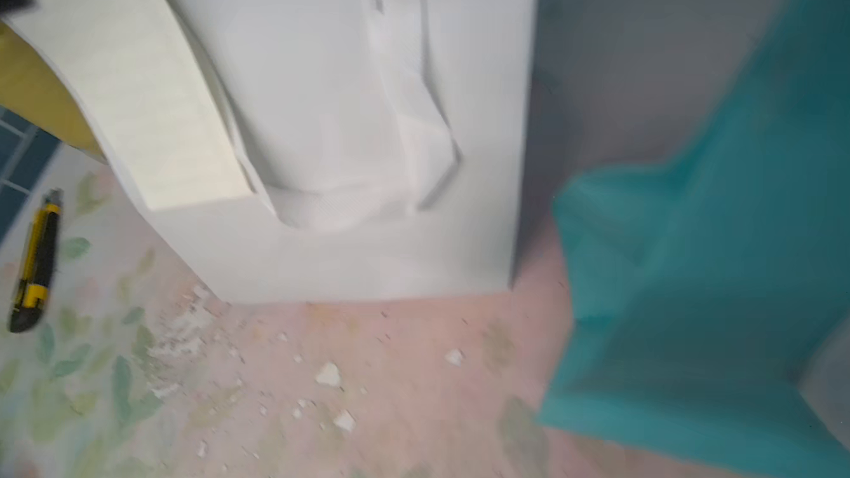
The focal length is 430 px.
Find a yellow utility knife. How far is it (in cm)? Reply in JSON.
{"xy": [44, 231], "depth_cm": 49.7}
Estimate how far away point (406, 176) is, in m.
0.236
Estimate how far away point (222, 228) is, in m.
0.283
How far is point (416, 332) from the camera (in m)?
0.327
